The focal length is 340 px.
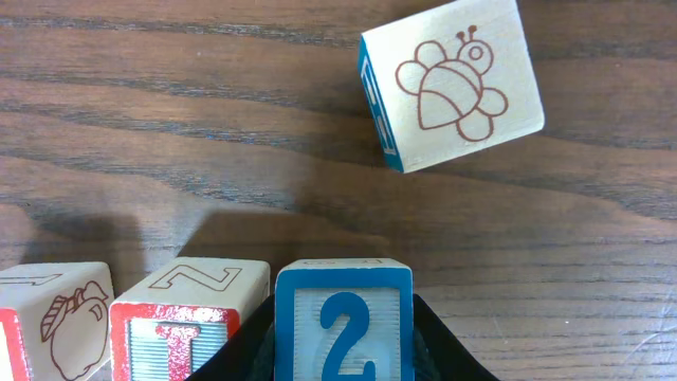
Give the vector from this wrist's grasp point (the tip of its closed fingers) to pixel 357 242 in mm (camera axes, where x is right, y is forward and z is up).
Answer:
(6, 9, 18)

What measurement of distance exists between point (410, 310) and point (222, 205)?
6.2 cm

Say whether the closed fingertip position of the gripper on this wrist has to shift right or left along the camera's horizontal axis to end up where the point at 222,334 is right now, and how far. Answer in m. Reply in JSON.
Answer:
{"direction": "left", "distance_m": 0.025}

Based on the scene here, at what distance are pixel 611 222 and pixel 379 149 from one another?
74mm

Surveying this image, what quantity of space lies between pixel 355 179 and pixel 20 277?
0.096m

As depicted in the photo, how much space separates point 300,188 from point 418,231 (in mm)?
37

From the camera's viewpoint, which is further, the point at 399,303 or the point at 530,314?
the point at 530,314

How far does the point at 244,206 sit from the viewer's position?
103mm

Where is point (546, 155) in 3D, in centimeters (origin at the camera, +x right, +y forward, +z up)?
(6.0, 10.0, 1.1)

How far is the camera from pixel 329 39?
0.096m

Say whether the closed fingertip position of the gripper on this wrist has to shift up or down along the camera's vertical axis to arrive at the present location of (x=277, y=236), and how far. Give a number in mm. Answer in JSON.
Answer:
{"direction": "up", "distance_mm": 20}

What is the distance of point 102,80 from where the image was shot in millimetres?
98

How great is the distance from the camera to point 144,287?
0.270 ft

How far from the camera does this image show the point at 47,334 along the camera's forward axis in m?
0.083

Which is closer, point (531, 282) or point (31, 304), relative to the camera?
point (31, 304)

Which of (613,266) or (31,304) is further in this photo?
(613,266)

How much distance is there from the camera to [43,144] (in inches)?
3.96

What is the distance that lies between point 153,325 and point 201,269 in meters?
0.021

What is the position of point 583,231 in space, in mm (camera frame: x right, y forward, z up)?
(73, 103, -12)

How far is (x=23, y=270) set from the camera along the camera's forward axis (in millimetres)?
99

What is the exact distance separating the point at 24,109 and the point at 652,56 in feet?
0.591

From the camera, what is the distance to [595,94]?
0.097 metres

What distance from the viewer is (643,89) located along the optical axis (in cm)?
9.7

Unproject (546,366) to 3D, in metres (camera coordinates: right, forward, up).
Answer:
(0.066, 0.109, -0.056)

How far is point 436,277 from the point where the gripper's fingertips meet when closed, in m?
0.033
